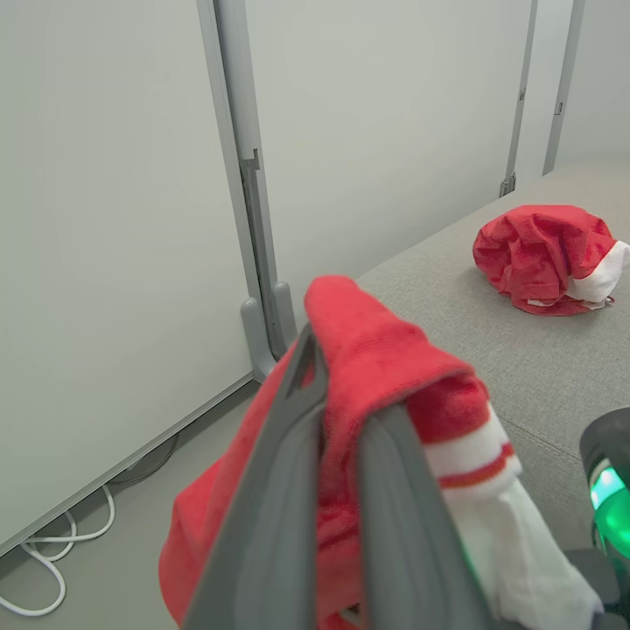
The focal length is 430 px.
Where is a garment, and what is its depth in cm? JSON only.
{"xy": [547, 252], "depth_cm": 44.3}
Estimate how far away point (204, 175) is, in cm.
64.3
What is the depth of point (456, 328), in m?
0.486
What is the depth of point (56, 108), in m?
0.475
